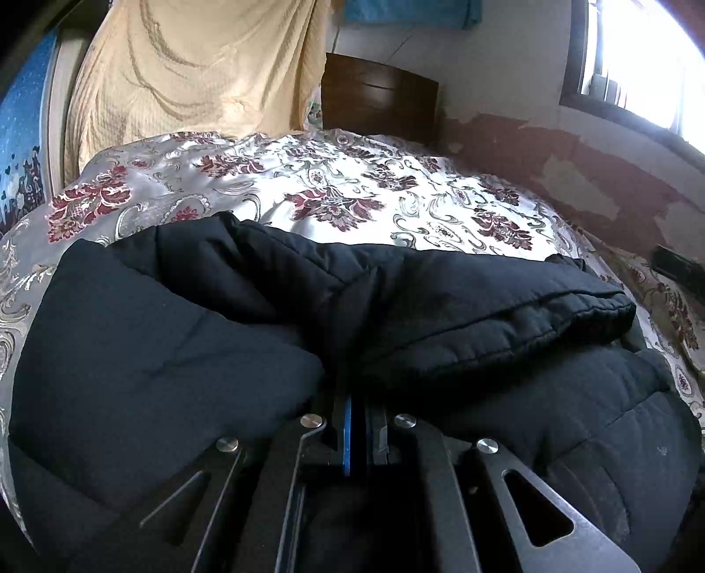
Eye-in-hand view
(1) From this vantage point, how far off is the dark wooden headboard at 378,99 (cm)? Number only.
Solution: 119.9
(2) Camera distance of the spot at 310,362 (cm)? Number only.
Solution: 11.5
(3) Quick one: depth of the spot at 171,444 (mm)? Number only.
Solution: 64
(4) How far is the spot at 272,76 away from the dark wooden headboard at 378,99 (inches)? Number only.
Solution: 24.6
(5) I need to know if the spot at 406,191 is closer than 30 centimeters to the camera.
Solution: nope
